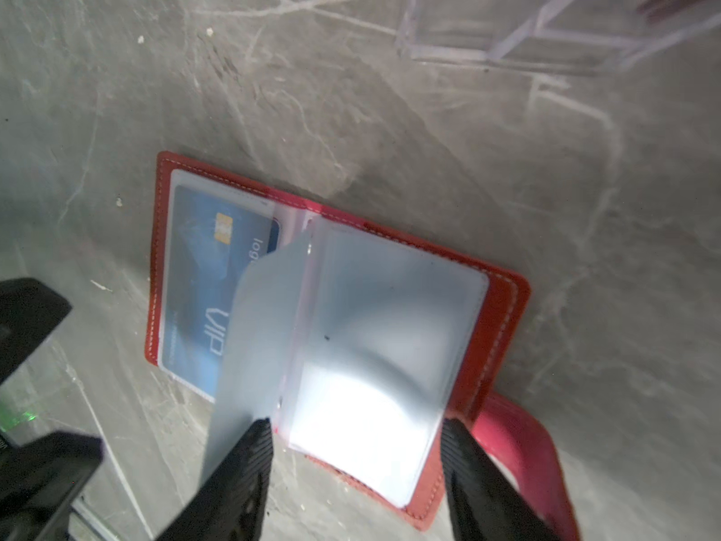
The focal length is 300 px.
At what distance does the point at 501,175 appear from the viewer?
0.097 metres

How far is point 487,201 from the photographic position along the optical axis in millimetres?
99

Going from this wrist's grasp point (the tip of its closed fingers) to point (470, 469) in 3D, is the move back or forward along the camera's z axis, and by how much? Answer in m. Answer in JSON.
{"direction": "back", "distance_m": 0.021}

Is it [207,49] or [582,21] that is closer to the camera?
[582,21]

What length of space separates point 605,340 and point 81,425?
30.4 centimetres

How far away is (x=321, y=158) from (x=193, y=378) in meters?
0.129

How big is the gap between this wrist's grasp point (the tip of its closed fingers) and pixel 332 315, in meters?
0.039

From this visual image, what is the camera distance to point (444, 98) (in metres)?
0.097

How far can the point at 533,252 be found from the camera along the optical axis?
0.322 ft

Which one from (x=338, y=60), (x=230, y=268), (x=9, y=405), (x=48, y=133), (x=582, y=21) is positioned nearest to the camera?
(x=582, y=21)

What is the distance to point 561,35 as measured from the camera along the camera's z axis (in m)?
0.084

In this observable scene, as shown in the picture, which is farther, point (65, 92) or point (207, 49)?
point (65, 92)

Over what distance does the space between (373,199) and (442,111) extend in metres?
0.035

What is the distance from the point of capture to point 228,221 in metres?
0.135

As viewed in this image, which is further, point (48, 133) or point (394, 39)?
point (48, 133)

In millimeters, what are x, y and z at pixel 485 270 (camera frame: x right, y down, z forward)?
(42, 0, 103)

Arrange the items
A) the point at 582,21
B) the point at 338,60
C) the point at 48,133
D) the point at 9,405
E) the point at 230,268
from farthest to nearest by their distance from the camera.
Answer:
the point at 9,405 → the point at 48,133 → the point at 230,268 → the point at 338,60 → the point at 582,21

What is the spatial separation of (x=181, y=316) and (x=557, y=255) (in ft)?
0.550

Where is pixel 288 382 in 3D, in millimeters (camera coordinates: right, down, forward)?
(-30, 43, 126)

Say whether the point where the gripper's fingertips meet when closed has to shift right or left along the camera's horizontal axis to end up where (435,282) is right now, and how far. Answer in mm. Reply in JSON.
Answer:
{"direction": "right", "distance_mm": 30}

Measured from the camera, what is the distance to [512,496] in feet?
0.222

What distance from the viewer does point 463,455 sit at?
79mm

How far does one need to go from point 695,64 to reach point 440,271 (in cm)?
8.1

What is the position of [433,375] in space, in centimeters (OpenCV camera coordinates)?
(2.6, 3.5, 11.1)

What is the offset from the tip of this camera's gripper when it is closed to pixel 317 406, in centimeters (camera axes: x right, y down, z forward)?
(-1.4, 0.4, 2.9)

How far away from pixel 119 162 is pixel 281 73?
102mm

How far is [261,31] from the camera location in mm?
113
